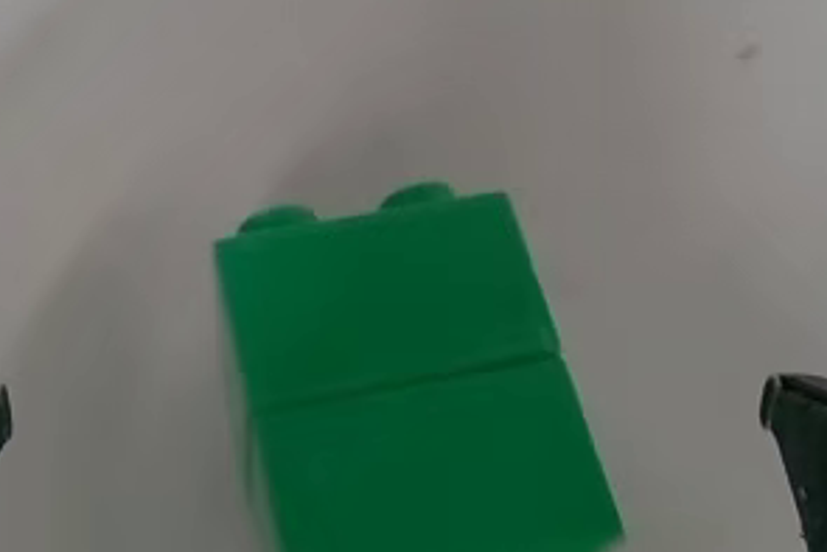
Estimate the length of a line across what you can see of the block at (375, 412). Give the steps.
True span ≈ 3.3 cm
Edges: (243, 445), (567, 366)
Span in the image = √((567 - 243)² + (445 - 366)²) = 333 px
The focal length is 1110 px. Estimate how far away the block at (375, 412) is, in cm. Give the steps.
Depth = focal length · true span / span in the image = 1110 · 3.3 / 333 = 11.0 cm
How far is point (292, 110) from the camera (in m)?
0.15
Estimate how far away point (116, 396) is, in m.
0.13
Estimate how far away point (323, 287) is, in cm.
11.2
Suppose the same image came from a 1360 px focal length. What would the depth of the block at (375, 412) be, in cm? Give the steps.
Depth = focal length · true span / span in the image = 1360 · 3.3 / 333 = 13.5 cm
